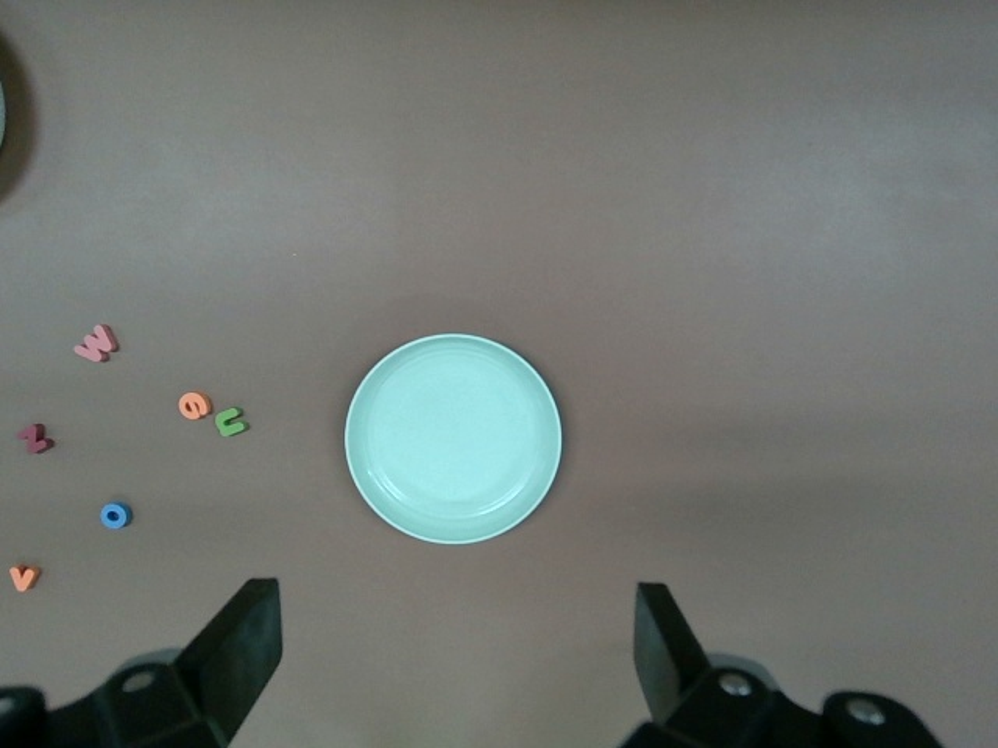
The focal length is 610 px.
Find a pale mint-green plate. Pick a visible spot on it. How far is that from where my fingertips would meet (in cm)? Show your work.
Where the fingertips would meet: at (463, 596), depth: about 16.4 cm
Pale mint-green plate: at (452, 421), depth: about 57.0 cm
Ahead = object depth - fingertip depth = 57.0 - 16.4 = 40.6 cm
Right of the fingertips: about -3.6 cm
Down from the fingertips: about -1.7 cm
Distance = sqrt(ahead^2 + right^2 + down^2) = sqrt(40.6^2 + (-3.6)^2 + (-1.7)^2) = 40.8 cm
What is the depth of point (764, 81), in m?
0.534
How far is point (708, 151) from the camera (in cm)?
54.3
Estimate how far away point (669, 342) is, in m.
0.567
